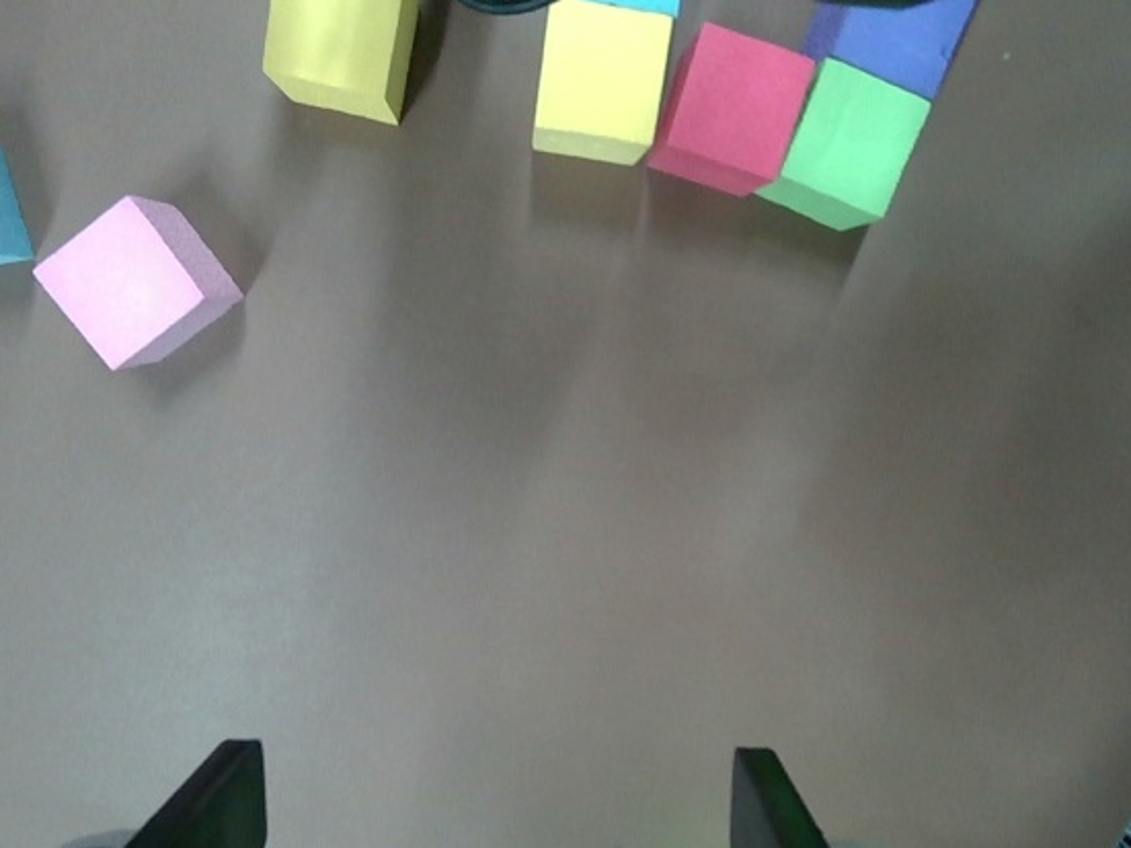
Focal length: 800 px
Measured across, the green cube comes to 5.8 centimeters.
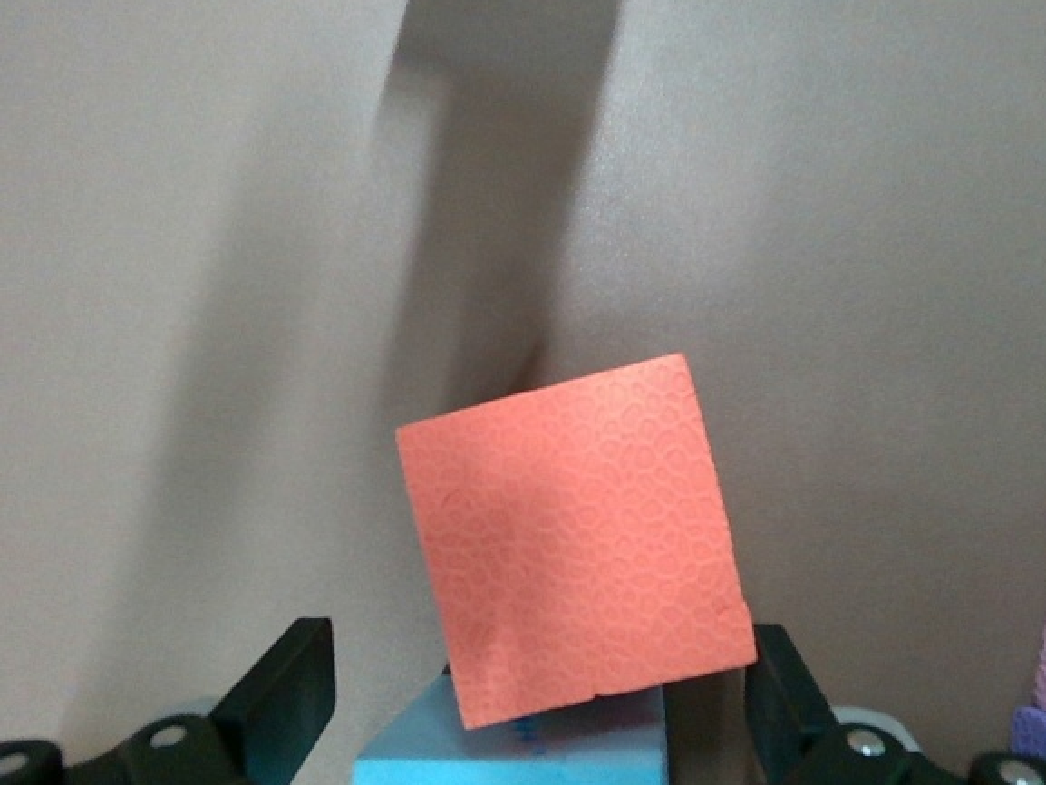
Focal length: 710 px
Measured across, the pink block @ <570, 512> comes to 5.7 centimeters.
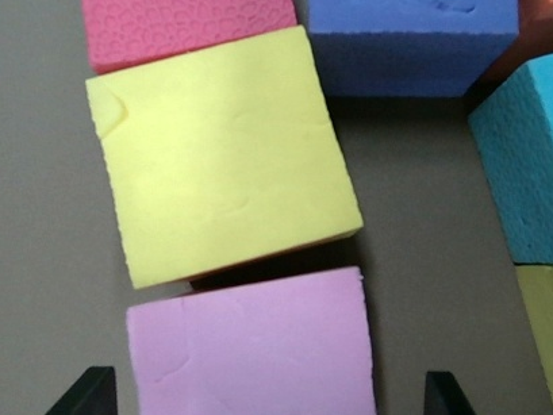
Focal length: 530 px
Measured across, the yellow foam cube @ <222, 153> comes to 6.1 centimeters.
